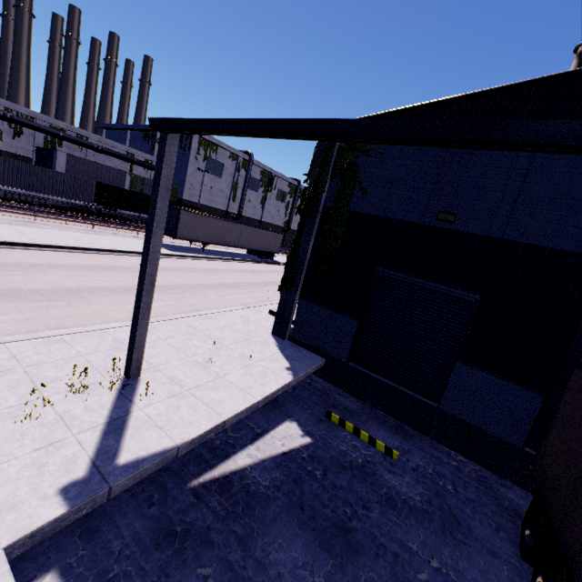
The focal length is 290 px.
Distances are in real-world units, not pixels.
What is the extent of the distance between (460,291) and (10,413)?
10390 mm

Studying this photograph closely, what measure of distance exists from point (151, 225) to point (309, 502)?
6.24 meters

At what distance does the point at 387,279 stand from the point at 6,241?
18630 mm

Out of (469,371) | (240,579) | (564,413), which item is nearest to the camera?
(240,579)

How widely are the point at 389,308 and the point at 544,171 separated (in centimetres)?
514

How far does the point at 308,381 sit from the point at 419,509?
17.3 ft

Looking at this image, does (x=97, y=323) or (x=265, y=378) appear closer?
(x=265, y=378)

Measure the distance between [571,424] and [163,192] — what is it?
30.5ft

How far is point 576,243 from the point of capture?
22.3 ft

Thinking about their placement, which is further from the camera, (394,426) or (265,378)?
(394,426)

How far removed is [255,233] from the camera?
34.1 metres

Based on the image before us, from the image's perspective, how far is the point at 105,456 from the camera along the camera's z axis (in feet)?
14.9

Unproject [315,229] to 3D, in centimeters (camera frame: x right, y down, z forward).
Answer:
(87, -221, 1047)

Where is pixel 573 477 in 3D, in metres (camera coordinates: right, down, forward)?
(4.82, 3.19, 4.96)

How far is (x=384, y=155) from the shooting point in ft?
30.1

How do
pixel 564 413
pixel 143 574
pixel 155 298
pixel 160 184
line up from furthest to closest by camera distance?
1. pixel 155 298
2. pixel 564 413
3. pixel 160 184
4. pixel 143 574

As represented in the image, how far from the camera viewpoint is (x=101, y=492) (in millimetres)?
4016

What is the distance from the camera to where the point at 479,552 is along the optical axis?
5.57 metres

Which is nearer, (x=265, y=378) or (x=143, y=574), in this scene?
(x=143, y=574)

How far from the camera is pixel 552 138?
242 cm

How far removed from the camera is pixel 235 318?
482 inches

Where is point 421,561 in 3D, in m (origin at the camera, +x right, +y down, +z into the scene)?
(2.25, 4.67, 5.03)

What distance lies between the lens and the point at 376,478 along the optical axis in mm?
6746
